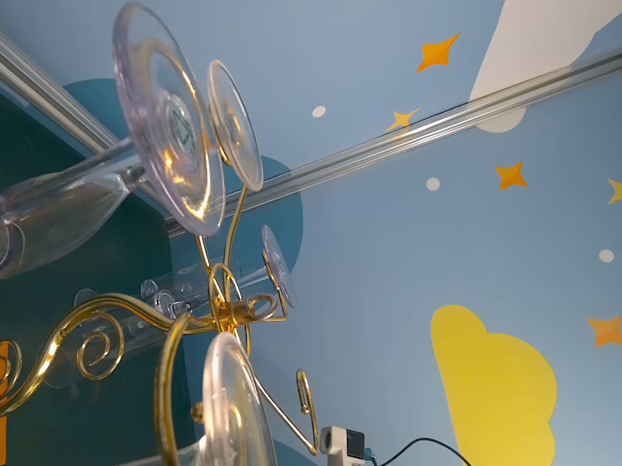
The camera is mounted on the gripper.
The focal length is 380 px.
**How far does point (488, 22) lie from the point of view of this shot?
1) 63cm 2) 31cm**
1

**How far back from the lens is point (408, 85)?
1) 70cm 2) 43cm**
1

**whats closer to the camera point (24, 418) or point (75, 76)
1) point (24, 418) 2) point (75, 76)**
1

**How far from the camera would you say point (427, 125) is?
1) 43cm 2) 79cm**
2

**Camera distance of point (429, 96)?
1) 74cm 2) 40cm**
1

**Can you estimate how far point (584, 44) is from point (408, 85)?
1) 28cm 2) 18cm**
1

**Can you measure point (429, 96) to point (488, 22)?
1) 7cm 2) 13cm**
2

